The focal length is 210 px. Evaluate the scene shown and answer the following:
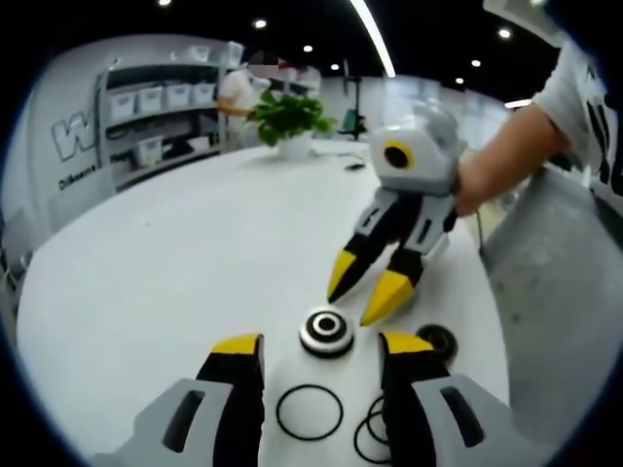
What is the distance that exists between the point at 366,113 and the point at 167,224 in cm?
535.4

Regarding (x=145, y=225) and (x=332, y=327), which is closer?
(x=332, y=327)

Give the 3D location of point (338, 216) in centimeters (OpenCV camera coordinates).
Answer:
(3.7, -3.9, 35.5)

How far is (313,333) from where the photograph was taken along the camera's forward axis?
0.14m

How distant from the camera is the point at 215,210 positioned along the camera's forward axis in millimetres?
375

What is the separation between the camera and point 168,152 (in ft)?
5.66

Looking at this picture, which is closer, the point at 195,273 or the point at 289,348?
the point at 289,348

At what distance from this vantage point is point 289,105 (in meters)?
0.67

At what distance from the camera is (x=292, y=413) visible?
0.10m

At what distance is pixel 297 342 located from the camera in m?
0.15

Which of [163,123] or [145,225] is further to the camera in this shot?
[163,123]

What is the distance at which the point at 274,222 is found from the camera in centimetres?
33.2

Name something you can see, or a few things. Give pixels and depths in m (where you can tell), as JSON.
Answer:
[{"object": "rubber ring", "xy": [310, 412]}, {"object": "metal wheel", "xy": [326, 330], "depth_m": 0.144}]

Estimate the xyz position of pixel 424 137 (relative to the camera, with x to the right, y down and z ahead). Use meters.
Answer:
(0.085, -0.080, 0.133)

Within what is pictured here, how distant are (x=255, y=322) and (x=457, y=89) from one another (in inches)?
227.76

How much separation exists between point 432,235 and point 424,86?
5549 mm

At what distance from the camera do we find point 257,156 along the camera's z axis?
97.3 centimetres

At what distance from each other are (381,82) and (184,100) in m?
4.57
